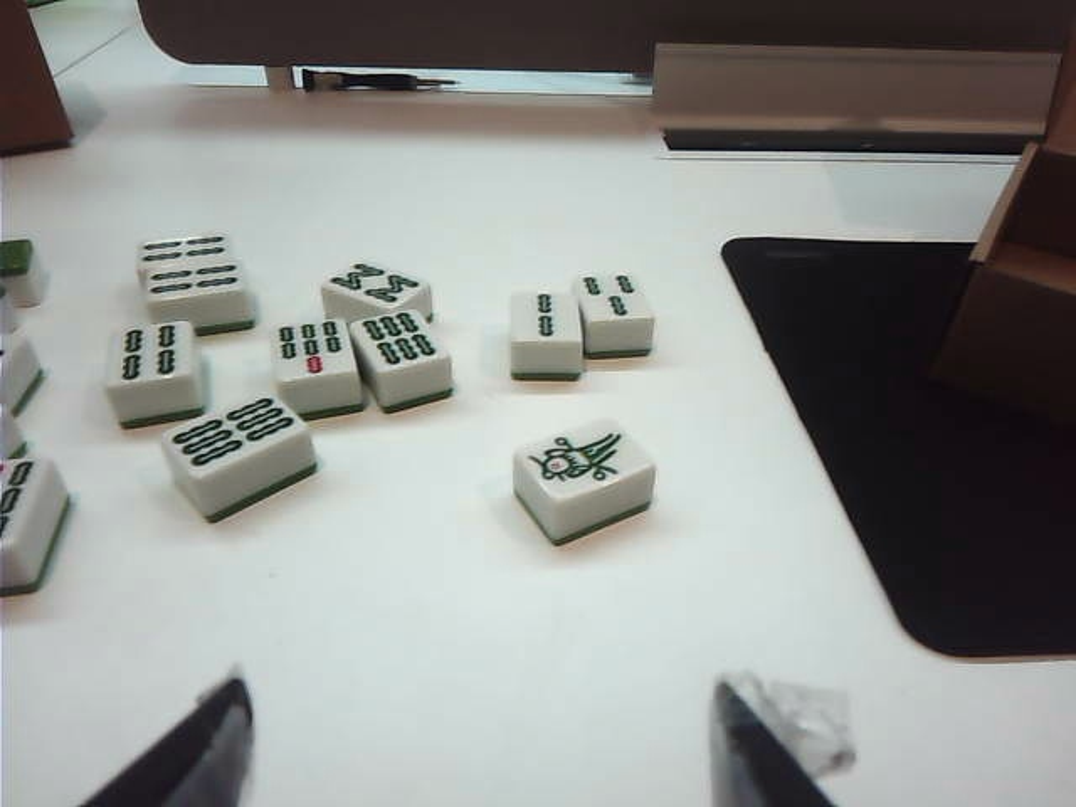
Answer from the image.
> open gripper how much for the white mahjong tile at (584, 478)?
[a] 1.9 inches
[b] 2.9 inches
a
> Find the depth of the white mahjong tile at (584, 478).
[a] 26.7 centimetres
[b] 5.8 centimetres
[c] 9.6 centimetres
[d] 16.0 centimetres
a
